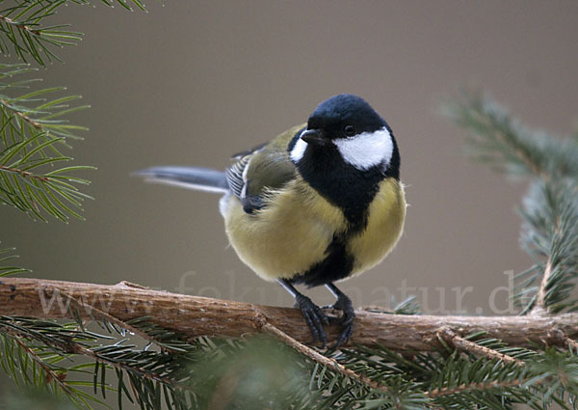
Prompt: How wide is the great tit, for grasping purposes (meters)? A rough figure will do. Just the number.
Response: 0.06

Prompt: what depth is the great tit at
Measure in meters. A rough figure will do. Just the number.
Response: 0.29

